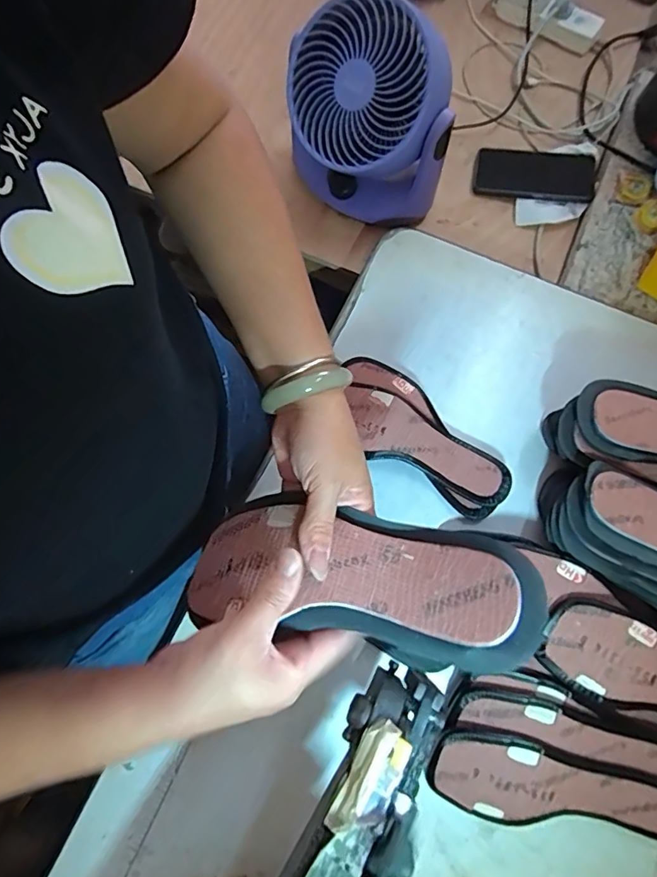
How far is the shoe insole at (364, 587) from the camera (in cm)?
32.3
